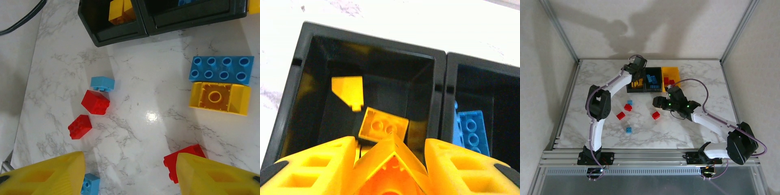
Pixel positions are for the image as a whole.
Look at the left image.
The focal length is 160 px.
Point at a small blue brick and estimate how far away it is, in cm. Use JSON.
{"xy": [102, 84], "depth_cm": 28.4}
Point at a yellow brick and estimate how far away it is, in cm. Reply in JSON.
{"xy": [219, 97], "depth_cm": 17.8}
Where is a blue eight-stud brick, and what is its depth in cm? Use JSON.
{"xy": [221, 69], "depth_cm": 18.0}
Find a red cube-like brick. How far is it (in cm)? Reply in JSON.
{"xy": [95, 101], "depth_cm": 28.5}
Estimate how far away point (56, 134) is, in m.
0.404
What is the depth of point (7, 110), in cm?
58.6
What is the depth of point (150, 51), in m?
0.268
